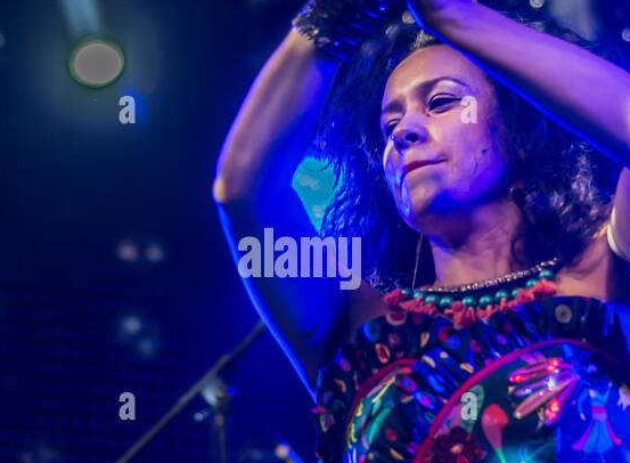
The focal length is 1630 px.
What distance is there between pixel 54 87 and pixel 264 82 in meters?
5.08

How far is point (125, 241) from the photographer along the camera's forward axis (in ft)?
23.6

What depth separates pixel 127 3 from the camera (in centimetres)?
702

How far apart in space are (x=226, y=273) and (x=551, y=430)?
557cm

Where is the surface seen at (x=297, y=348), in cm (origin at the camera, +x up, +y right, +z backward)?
(-15, -2, -208)

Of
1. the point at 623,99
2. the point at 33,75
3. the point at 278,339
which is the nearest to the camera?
the point at 623,99

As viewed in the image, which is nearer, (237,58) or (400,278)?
(400,278)

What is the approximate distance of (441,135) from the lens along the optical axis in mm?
1984

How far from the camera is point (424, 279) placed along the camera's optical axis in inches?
85.2

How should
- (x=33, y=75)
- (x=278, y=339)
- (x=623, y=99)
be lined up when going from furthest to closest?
(x=33, y=75), (x=278, y=339), (x=623, y=99)

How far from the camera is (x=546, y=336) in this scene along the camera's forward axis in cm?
183

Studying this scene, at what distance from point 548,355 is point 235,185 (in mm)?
501

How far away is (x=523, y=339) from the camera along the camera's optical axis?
6.01ft

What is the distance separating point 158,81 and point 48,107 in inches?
19.3

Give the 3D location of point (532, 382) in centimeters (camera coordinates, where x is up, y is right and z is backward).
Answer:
(-17, 24, -178)

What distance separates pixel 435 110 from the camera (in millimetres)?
2015

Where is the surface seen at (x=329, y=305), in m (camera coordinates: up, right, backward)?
(-0.10, 0.02, -2.10)

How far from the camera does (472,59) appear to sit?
1.83 m

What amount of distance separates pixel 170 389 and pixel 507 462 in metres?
5.36

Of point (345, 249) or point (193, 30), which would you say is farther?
point (193, 30)

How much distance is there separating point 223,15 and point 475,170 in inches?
211

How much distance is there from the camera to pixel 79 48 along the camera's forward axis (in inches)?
267

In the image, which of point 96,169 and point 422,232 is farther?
point 96,169
